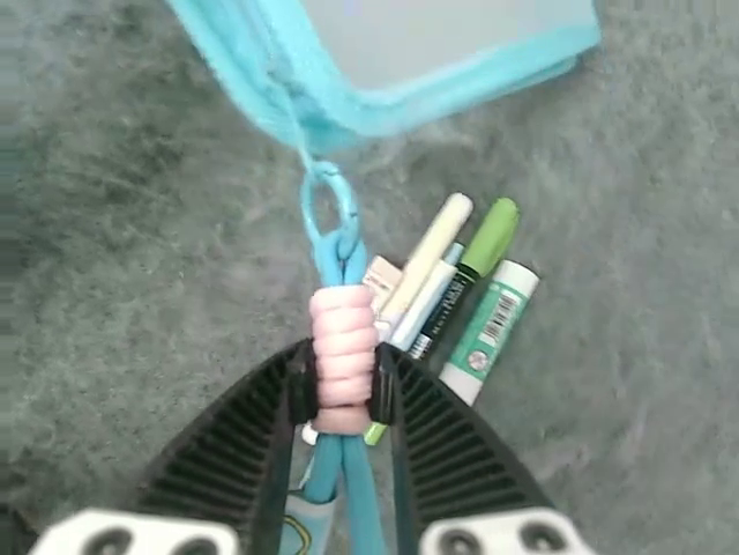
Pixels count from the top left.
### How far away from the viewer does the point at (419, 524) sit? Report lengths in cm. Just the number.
8.0

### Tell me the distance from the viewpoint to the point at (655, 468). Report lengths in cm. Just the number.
29.6

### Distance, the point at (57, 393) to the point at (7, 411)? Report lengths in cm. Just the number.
2.2

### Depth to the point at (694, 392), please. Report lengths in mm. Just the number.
301

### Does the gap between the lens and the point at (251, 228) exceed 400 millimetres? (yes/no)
No

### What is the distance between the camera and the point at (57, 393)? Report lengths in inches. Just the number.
9.2

